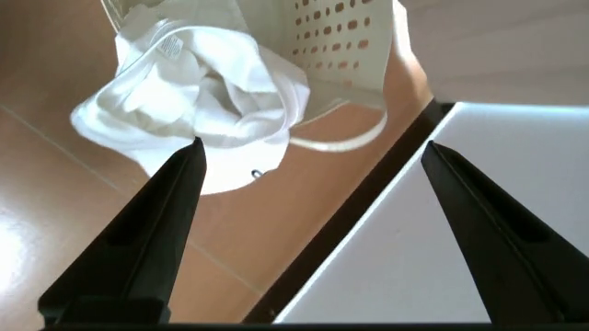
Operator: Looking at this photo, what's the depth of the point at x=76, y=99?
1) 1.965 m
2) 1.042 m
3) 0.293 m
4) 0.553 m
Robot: 4
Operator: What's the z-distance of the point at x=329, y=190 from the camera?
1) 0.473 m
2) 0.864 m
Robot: 2
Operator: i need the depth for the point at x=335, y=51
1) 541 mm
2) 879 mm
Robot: 1
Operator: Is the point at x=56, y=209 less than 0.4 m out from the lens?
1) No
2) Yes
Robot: 1
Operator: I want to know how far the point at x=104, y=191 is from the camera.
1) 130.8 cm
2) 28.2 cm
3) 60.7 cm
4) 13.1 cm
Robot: 3
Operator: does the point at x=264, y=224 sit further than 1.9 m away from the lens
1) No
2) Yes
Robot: 1
